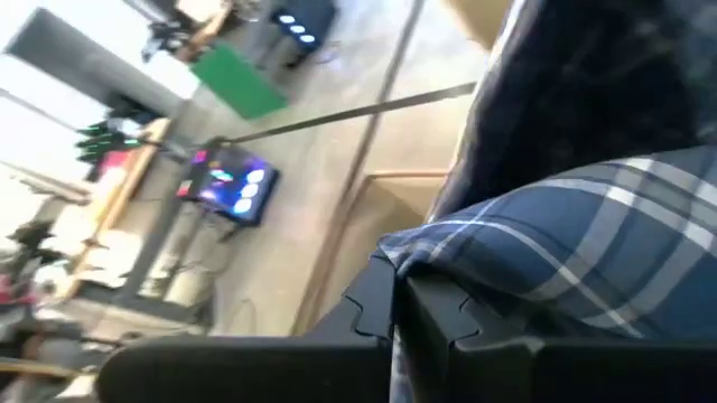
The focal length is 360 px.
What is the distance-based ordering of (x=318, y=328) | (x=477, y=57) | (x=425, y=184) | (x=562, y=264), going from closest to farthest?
(x=318, y=328), (x=562, y=264), (x=425, y=184), (x=477, y=57)

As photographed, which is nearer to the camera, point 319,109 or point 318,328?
point 318,328

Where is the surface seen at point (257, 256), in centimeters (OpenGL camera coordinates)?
(-71.2, -35.2, -246.0)

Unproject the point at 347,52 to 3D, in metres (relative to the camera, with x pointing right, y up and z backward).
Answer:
(-0.111, 1.196, -2.826)

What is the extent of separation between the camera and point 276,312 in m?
2.07

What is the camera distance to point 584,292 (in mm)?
90

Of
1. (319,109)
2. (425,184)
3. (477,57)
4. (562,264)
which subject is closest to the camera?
(562,264)

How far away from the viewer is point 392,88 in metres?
2.24

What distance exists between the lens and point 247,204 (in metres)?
2.54

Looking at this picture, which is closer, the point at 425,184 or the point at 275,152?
the point at 425,184

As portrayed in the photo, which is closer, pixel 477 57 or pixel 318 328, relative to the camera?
pixel 318 328

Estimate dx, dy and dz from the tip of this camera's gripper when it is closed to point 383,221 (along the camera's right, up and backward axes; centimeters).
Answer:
(0.9, 0.5, -22.0)

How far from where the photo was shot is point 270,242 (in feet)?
7.96

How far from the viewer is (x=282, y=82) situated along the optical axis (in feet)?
11.12

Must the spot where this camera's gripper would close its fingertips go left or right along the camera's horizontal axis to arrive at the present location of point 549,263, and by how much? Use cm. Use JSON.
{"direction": "right", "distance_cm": 3.6}

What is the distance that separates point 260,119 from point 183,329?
1954mm

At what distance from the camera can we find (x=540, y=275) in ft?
0.29

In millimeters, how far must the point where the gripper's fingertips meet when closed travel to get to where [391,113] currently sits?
2099

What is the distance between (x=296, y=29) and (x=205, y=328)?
2489 millimetres

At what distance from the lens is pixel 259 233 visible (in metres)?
2.57

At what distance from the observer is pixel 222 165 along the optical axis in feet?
8.09

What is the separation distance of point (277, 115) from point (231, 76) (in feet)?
1.60

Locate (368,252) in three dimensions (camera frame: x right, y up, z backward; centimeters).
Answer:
(0.5, -4.3, -32.8)

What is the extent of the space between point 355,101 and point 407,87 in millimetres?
430

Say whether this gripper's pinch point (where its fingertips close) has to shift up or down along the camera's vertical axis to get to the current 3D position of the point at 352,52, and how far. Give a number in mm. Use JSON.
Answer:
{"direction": "up", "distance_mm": 1197}

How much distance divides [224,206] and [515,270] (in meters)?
2.54

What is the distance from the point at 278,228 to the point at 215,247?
2.520ft
